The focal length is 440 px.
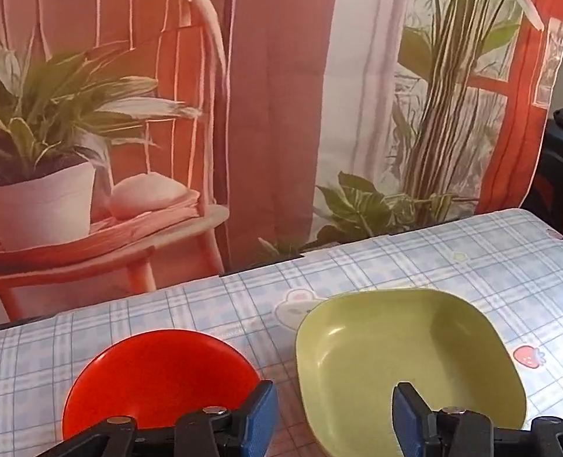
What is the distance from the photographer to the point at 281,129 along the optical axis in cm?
49.2

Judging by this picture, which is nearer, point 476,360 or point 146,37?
point 476,360

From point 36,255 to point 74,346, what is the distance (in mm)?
189

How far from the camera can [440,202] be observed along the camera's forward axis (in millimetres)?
637

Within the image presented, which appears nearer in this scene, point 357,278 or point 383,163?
point 357,278

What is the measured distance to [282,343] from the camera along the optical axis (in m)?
0.313

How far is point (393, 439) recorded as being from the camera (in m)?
0.242

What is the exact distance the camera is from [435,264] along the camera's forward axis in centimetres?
39.1

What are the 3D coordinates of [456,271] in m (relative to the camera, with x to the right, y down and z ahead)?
(0.162, 0.037, 0.384)

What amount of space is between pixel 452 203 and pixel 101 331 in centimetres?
53.3

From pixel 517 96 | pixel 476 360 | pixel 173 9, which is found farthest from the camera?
pixel 517 96

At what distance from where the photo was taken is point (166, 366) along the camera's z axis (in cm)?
25.2

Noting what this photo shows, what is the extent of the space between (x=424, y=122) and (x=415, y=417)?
20.00 inches

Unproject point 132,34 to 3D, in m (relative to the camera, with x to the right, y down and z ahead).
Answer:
(-0.141, -0.184, 0.365)

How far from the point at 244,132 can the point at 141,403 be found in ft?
1.046

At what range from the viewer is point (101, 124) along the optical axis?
0.403 metres

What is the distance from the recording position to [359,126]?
0.521 m

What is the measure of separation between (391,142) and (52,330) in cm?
44.7

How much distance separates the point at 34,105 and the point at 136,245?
0.672 ft

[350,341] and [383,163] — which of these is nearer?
[350,341]

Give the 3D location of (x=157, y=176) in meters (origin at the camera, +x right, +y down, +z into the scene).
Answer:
(-0.136, -0.059, 0.466)

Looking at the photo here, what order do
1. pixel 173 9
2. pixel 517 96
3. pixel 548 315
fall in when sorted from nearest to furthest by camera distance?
pixel 548 315, pixel 173 9, pixel 517 96

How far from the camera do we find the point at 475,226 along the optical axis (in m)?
0.449
